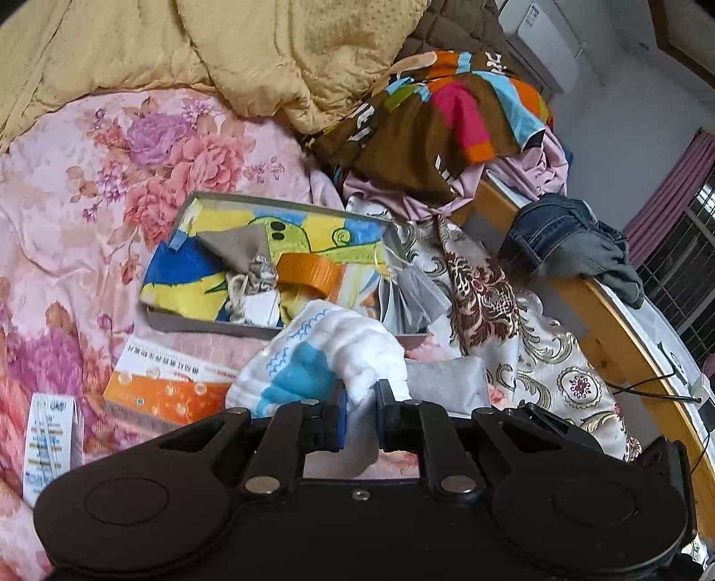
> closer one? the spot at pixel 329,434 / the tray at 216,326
From the camera's viewpoint, the closer of the spot at pixel 329,434 and the tray at 216,326 is the spot at pixel 329,434.
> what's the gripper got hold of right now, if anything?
a white cloth with blue print
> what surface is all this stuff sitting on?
pink floral bedding
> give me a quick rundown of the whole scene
A black gripper is at the bottom of the view, with a grey-rimmed open box of assorted items just beyond it. An orange and white box and a small white box with blue print sit to the left. Behind are a yellowish quilt and a colorful folded blanket, with denim on a wooden ledge and a curtained window to the right.
